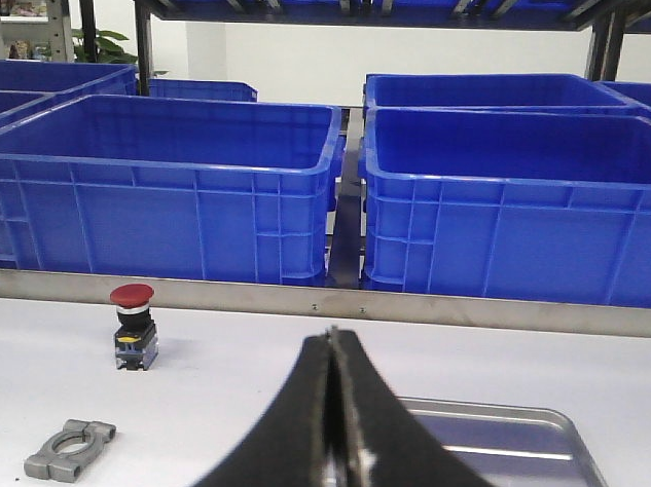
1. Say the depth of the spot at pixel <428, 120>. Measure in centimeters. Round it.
80 centimeters
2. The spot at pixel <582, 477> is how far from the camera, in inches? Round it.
15 inches
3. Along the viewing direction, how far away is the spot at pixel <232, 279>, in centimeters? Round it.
62 centimeters
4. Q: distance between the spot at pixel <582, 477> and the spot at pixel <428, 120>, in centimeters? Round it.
56 centimeters
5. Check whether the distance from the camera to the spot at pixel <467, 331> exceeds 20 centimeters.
yes
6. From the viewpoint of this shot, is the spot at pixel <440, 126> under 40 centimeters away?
no
